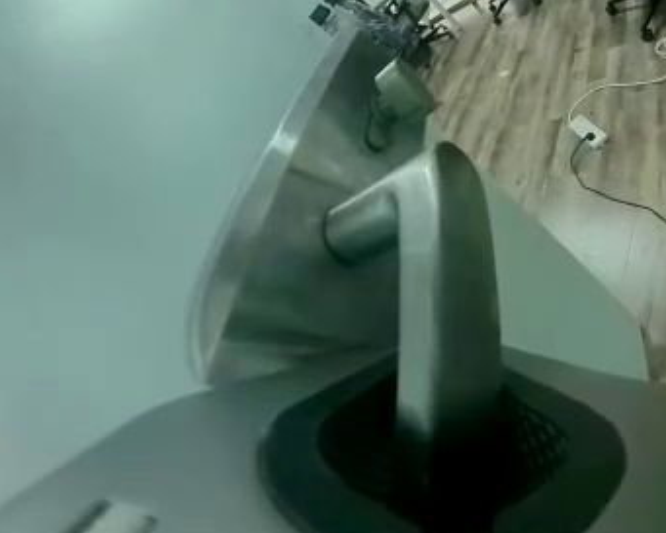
Operator: Which of the two, the point at (477, 82) or the point at (612, 174), is further from the camera?
Robot: The point at (477, 82).
Operator: What is the depth value of the point at (432, 88)? No need to be exact. Don't use digits.
Robot: One hundred ninety-three centimetres.
Operator: The point at (499, 90) is how far from the point at (612, 174)? No need to be exact. Don't use digits.
Robot: Ninety-four centimetres.
Operator: So how much further back is the point at (461, 77) than the point at (618, 20), then? No need to be exact. Don't use digits.
Robot: One hundred one centimetres.
Operator: Please report the distance between the lens and the point at (649, 104). No need to be exact. Don't use digits.
Robot: Fifty-four centimetres.
Operator: The point at (499, 90): more than 300 centimetres from the lens or not?
Robot: No.
Operator: Please estimate how far the point at (649, 104) lies from the point at (432, 88). No need to be exact. Don't use digits.
Robot: One hundred sixty-eight centimetres.
Operator: How far from the point at (477, 82) is the point at (461, 77)? No need to be exact. Don't use digits.
Robot: Twenty-four centimetres.
